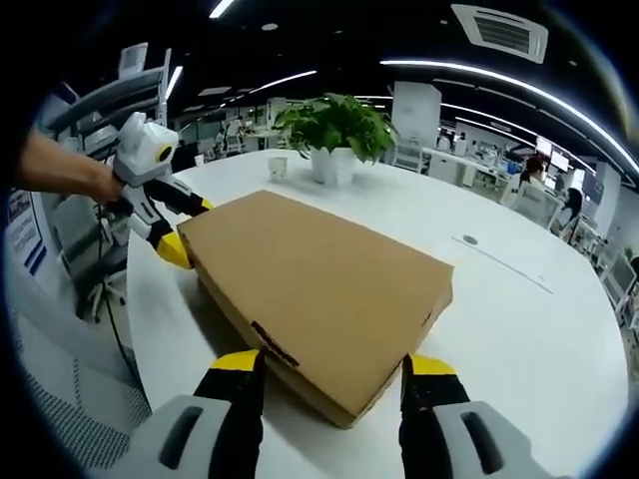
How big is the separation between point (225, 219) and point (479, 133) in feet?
23.186

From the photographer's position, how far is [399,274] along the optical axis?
146 millimetres

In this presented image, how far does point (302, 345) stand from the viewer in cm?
10.2

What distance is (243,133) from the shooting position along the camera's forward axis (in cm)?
436.9

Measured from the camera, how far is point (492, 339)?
19.6 cm

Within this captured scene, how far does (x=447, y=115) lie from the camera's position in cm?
448.1

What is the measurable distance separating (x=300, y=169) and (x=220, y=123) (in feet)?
19.969

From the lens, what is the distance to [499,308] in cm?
23.8

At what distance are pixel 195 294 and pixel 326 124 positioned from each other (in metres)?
0.529

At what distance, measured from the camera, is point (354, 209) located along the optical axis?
0.498 metres

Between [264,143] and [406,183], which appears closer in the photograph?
[406,183]

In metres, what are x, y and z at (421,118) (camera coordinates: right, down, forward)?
(2.302, -3.454, 4.079)

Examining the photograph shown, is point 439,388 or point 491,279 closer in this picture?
point 439,388

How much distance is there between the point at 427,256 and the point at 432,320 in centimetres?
5.7

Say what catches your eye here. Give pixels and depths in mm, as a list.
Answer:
- potted plant (334, 131): 480 mm
- round grommet (469, 239): 407 mm
- small white cup (277, 167): 657 mm

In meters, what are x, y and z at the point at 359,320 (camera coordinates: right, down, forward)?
(0.017, 0.037, 0.115)

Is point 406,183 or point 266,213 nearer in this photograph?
point 266,213

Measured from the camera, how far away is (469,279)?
294 mm
